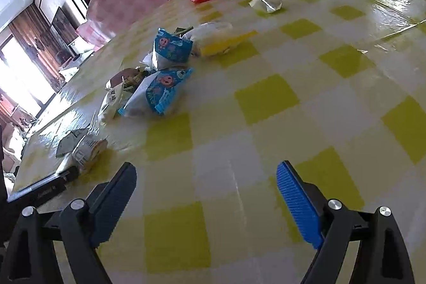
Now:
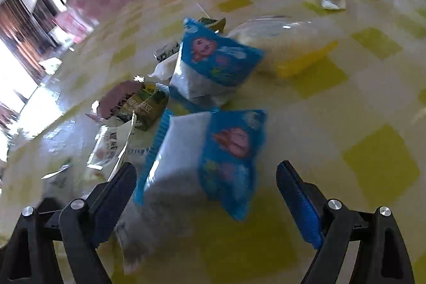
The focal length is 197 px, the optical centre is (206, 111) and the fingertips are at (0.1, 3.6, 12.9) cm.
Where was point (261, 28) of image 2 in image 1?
[202, 29]
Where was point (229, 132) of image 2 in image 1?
[164, 77]
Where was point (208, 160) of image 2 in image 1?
[152, 88]
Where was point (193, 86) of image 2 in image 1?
[159, 64]
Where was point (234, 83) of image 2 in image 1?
[180, 60]
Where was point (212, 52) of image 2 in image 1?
[167, 44]
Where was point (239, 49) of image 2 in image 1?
[180, 41]
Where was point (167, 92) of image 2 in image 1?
[149, 70]
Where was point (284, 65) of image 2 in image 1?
[204, 47]
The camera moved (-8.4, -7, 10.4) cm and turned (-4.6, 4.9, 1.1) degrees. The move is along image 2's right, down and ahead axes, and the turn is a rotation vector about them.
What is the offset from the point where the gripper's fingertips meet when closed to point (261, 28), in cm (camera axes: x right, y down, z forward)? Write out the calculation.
Match in image 1: (202, 29)
Lens distortion: too large to triangulate
Estimated depth ≈ 15.1 cm
Right of the camera ≈ 4.6 cm
Down from the camera ≈ -7.0 cm
From the fingertips = (right, down, depth) − fingertips = (4.6, -7.0, 15.1) − (0.1, 3.6, 12.9) = (4.5, -10.6, 2.2) cm
Between the fingers? no
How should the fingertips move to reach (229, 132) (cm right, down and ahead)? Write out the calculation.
Match in image 1: (164, 77)
Lens distortion: small
With the camera's turn undone = (164, 77) rotated by (4.6, -4.9, -1.1) degrees = (144, 60)
Parallax in x = 144 − 229 = -85 px
Pixels from centre = 144 − 206 = -62 px
Depth = (focal length × move right − pixels from centre × move ahead) / parallax = (197 × (-8.4) − (-62) × 10.4) / (-85) = (-1654.8 − (-644.8)) / (-85) = -1010 / (-85) = 11.9 cm
Right of the camera = (x − centre x) × depth / focal length = (229 − 206) × 11.9 / 197 = 1.4 cm
Down from the camera = (y − centre y) × depth / focal length = (132 − 111) × 11.9 / 197 = 1.3 cm
From the fingertips = (right, down, depth) − fingertips = (1.4, 1.3, 11.9) − (0.1, 3.6, 12.9) = (1.3, -2.3, -1.0) cm
Between the fingers? no
